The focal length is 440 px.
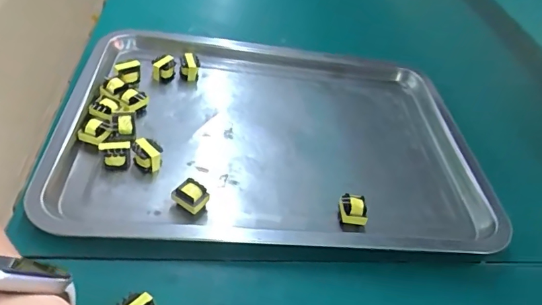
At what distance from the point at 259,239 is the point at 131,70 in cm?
23.0

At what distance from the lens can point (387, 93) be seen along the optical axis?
52.1 cm

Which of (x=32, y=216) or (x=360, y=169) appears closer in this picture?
(x=32, y=216)

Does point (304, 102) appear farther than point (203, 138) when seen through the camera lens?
Yes

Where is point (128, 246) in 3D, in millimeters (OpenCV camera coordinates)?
(-100, 66, 308)

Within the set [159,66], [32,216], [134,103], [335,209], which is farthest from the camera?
[159,66]

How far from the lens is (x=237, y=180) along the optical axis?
38.0cm

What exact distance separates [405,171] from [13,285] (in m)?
0.33

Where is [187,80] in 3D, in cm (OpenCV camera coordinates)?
(-9.0, -7.8, 47.5)

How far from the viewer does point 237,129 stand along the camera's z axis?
430 mm

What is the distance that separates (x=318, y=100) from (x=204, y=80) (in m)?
0.13

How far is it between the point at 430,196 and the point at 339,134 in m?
0.10

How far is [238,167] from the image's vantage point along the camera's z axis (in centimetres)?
39.3

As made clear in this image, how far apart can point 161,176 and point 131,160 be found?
2.9cm

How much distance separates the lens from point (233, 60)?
0.50 m

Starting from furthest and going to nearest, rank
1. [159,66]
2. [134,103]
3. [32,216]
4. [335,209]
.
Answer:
[159,66] → [134,103] → [335,209] → [32,216]

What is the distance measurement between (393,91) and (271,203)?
0.25 meters

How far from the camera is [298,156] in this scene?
41.1 cm

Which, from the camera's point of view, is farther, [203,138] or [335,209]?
[203,138]

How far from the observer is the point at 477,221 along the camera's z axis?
0.37m

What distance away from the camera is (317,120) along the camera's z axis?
44.9 centimetres

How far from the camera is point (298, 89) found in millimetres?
486

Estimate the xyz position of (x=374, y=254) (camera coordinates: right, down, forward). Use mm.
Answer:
(78, 78, 332)
